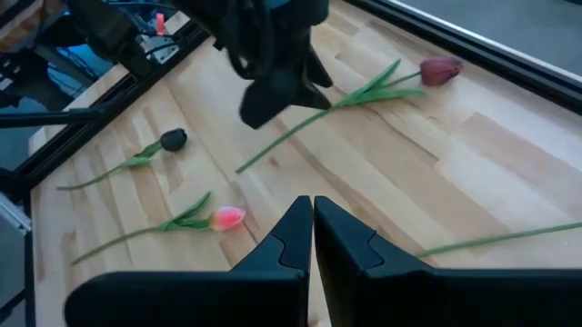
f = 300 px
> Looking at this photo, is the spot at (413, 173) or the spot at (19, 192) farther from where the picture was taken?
That would be the spot at (19, 192).
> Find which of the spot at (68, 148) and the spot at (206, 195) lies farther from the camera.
The spot at (68, 148) is further away.
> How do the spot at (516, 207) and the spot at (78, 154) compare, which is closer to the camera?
Going with the spot at (516, 207).
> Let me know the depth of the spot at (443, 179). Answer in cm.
I'd estimate 32 cm.
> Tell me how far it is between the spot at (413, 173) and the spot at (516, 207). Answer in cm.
About 10 cm apart.
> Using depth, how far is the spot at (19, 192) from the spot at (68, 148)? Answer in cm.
That's roughly 14 cm.
